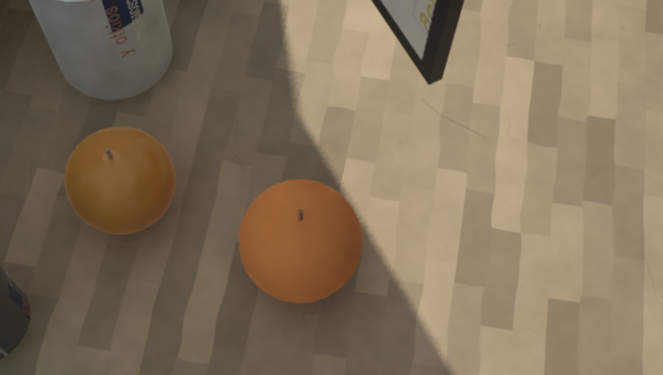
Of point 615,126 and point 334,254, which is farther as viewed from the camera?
point 615,126

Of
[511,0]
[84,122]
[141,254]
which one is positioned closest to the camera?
[141,254]

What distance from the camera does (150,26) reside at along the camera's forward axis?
1.662ft

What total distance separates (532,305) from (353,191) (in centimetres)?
12.8

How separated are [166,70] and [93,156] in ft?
0.367

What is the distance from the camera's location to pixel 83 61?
0.506 m

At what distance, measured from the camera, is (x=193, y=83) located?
1.831 feet

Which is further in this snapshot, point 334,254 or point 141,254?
point 141,254

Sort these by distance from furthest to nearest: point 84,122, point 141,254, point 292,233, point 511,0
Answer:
point 511,0 > point 84,122 > point 141,254 > point 292,233

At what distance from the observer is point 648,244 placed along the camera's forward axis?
0.520 meters

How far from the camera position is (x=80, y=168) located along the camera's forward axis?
470 mm

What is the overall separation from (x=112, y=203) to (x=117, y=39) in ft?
0.320

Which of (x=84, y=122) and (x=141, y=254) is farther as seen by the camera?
(x=84, y=122)

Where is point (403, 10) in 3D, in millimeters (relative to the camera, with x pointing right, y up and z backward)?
(35, 87, -417)

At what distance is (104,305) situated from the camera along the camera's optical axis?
493 millimetres

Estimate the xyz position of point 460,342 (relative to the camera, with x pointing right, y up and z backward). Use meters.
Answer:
(0.074, -0.090, -0.491)

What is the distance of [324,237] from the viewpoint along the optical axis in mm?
449

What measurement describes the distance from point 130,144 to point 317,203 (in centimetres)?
11.1

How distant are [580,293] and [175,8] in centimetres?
32.5

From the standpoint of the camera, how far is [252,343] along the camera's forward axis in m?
0.486

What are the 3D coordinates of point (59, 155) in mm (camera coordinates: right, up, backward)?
(-171, 20, -532)

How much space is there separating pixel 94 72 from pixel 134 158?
7.8cm

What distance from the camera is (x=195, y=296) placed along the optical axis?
1.630ft
